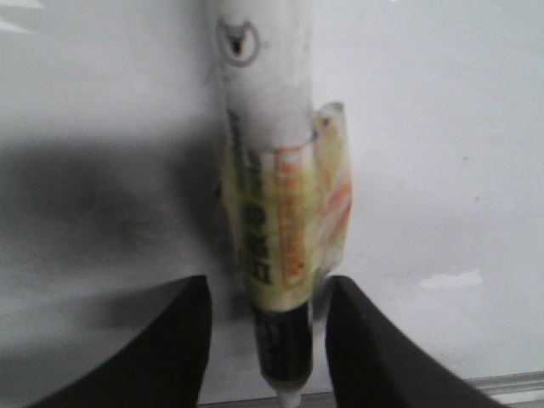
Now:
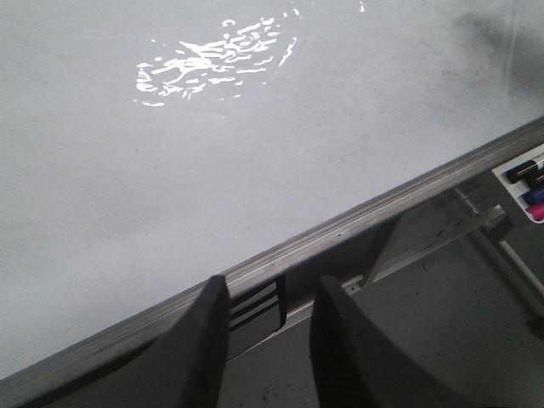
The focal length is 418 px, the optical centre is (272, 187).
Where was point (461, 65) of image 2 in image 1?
out of view
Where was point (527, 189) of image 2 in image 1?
out of view
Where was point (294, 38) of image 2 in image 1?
out of view
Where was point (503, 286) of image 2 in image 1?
out of view
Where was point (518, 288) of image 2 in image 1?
out of view
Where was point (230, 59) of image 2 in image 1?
out of view
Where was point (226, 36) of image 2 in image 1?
out of view
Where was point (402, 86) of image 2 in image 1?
out of view
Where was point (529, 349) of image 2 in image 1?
out of view
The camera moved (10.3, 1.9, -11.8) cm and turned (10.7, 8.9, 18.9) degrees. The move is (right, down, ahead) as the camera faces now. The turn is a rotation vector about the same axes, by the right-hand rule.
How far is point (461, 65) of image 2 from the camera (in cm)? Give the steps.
Same point in image 1: out of view, so can't triangulate
Estimated depth: about 28.1 cm
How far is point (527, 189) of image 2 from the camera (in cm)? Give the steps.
Same point in image 1: out of view, so can't triangulate
Estimated depth: about 47.4 cm
